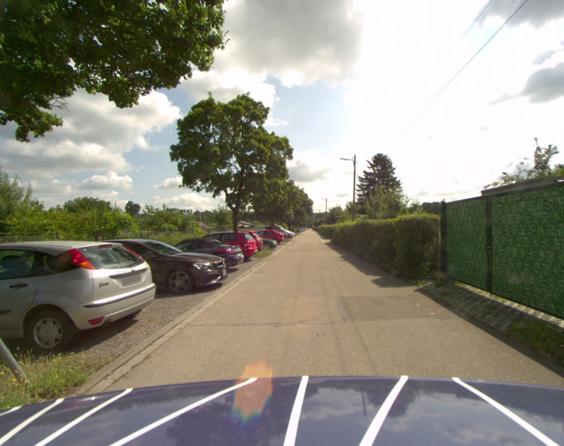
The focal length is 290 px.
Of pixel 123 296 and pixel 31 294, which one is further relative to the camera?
pixel 123 296

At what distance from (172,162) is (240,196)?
4084mm

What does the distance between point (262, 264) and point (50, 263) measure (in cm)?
993

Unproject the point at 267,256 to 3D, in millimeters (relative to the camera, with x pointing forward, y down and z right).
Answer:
(17174, 1957, -781)

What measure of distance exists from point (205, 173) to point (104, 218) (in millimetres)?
12861

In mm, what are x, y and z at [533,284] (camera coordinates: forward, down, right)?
(4358, 977, 4053)

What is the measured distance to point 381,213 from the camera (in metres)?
13.6

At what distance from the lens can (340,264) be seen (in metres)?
12.6

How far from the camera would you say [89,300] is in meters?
4.08

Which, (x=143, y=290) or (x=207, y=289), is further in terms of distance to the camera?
(x=207, y=289)

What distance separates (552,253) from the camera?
3993mm

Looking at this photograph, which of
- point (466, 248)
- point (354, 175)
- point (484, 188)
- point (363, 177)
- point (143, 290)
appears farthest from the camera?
point (363, 177)

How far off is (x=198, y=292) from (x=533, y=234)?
6.91 metres

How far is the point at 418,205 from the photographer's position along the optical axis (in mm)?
12032

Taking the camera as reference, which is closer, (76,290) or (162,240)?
(76,290)

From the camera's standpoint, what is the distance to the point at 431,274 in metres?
8.02

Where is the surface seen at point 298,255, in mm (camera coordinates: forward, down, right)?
(17892, 1968, 1127)

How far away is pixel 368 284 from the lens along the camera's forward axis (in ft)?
26.7

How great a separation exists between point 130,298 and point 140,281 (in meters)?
0.33

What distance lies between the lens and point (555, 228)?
13.0 ft

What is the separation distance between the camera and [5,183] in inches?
1235

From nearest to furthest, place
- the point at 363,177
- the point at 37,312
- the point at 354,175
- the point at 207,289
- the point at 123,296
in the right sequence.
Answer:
the point at 37,312
the point at 123,296
the point at 207,289
the point at 354,175
the point at 363,177

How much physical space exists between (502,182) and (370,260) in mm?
9123
